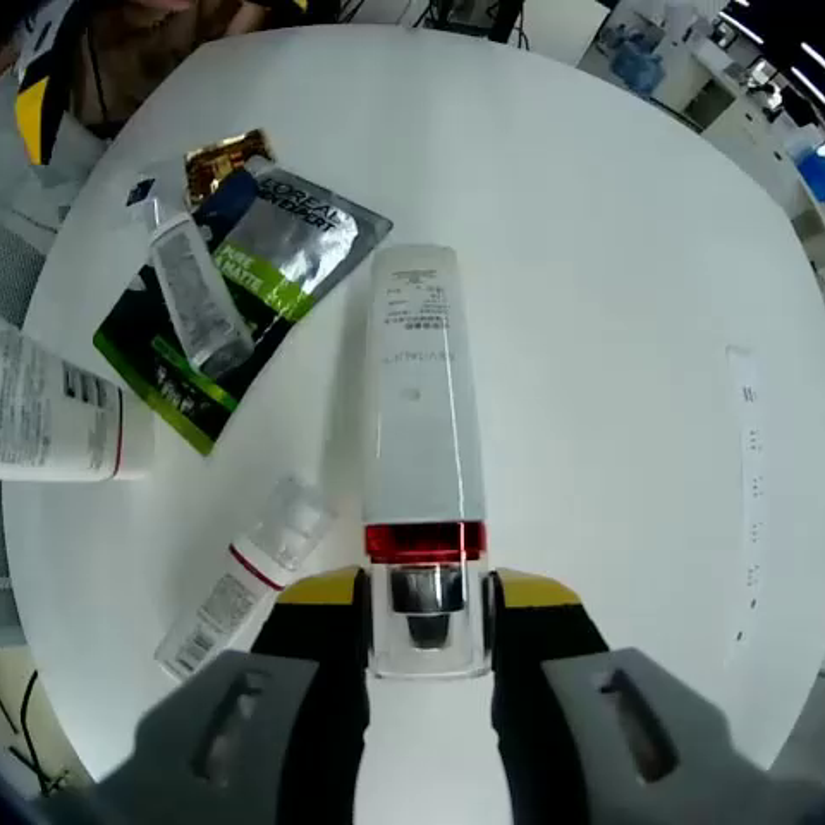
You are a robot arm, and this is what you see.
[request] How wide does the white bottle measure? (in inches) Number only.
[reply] 1.4
